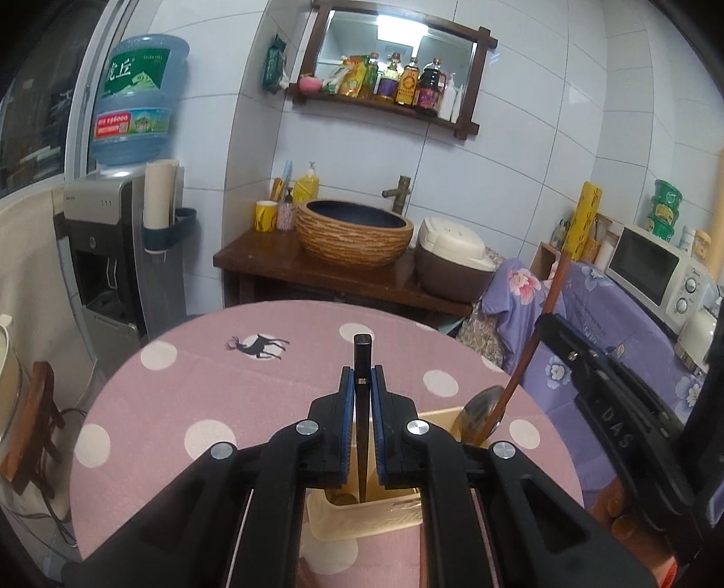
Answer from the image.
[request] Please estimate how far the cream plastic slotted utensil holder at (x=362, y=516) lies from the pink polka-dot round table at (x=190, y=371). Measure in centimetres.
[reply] About 34.4 cm.
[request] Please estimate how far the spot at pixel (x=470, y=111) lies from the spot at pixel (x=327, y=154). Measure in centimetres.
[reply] About 61.3 cm.
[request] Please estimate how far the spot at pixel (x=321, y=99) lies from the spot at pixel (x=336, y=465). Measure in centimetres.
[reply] About 115.5 cm.
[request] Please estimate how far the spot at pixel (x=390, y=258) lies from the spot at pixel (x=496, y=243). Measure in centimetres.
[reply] About 64.3 cm.
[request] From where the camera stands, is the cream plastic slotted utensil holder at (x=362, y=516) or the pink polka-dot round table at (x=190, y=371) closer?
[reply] The cream plastic slotted utensil holder.
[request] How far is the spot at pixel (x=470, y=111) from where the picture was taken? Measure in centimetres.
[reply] About 85.2 cm.
